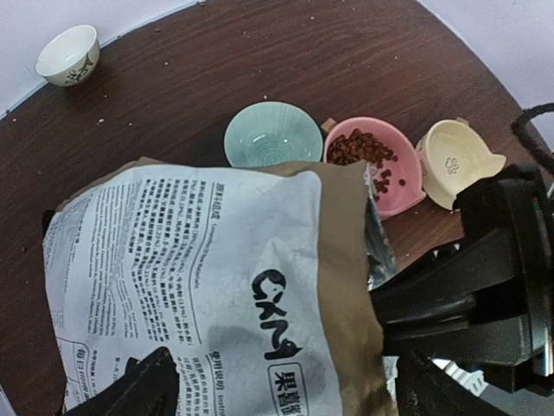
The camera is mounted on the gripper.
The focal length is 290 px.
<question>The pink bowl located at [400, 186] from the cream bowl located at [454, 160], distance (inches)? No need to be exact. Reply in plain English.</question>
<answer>The straight-line distance between the pink bowl located at [400, 186] and the cream bowl located at [454, 160] is 4 in.</answer>
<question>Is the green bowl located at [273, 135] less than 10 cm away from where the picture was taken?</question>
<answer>No.</answer>
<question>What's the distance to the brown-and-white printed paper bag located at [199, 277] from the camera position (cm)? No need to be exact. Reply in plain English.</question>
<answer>The brown-and-white printed paper bag located at [199, 277] has a depth from the camera of 13 cm.</answer>
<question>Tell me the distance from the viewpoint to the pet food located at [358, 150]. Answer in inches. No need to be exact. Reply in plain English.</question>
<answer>The z-distance from the camera to the pet food located at [358, 150] is 14 in.</answer>
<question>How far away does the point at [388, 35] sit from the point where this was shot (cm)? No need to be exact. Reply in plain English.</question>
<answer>The camera sees the point at [388, 35] at a depth of 47 cm.</answer>
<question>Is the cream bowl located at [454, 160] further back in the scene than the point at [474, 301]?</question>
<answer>Yes.</answer>
